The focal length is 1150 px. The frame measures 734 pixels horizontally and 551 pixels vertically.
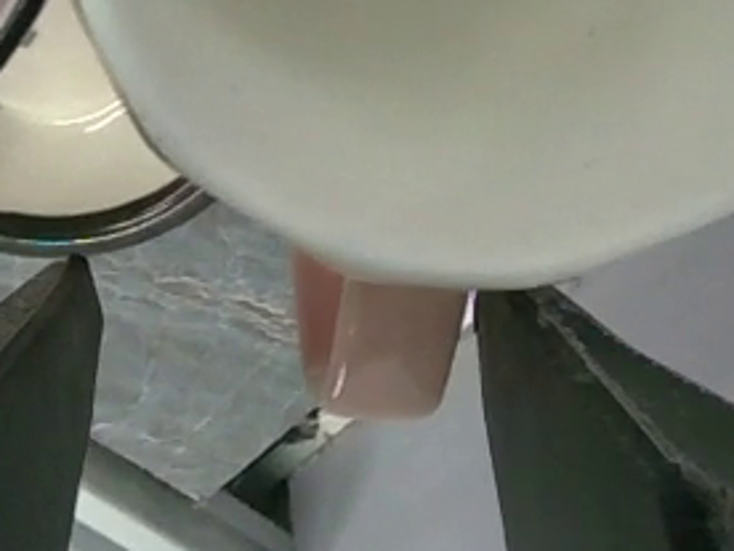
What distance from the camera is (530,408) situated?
0.117 meters

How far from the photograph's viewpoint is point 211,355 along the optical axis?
26.6 cm

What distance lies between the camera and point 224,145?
0.097 meters

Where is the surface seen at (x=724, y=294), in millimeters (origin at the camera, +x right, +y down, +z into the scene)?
(80, 4, 267)

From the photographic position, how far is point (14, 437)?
0.339 feet

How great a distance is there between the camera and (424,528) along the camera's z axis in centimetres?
29.9

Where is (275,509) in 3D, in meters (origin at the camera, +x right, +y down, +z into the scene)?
(-0.027, 0.066, 0.336)

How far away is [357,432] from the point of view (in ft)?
1.103

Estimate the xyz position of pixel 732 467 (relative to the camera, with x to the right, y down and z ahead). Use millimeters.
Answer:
(25, 13, 84)

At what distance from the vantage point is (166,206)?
8.69 inches

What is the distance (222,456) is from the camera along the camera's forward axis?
285mm

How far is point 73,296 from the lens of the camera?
12.8cm
